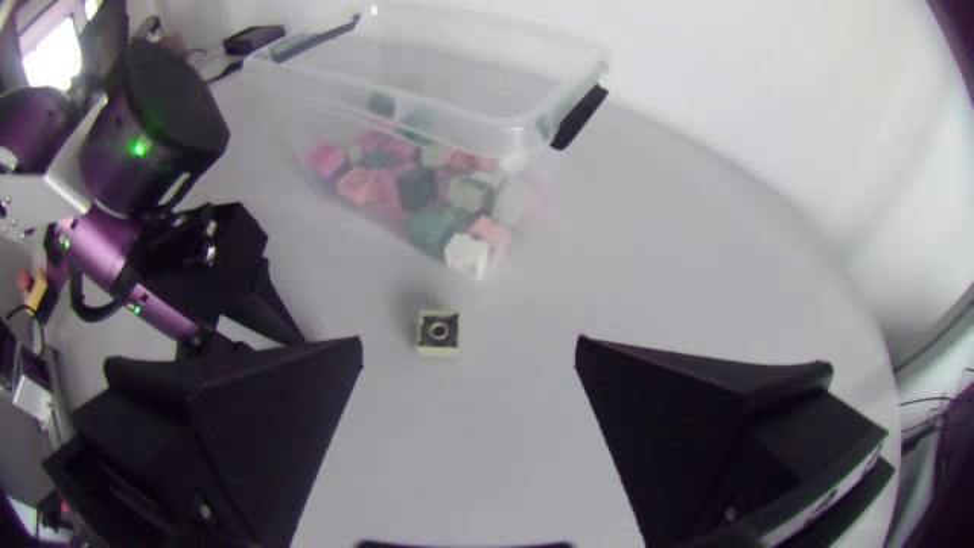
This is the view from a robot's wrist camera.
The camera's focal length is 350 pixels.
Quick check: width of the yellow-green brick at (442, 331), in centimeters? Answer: 3.3 cm
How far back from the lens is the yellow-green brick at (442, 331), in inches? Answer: 10.2 in
